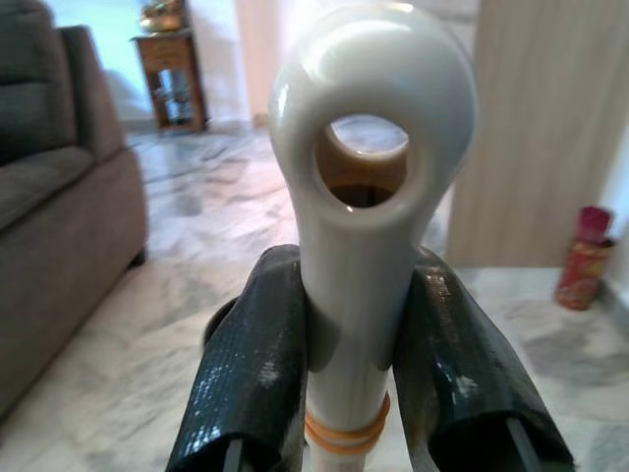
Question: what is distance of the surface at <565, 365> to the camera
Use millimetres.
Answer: It's about 986 millimetres away.

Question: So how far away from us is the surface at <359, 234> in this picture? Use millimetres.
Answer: 61 millimetres.

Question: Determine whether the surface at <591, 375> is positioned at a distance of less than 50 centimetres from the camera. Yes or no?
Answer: no

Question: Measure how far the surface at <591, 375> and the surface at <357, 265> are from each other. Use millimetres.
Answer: It comes to 1157 millimetres.

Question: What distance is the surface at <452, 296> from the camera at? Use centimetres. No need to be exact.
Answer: Roughly 7 centimetres from the viewpoint.

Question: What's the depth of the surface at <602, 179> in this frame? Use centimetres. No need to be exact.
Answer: I'd say 116 centimetres.

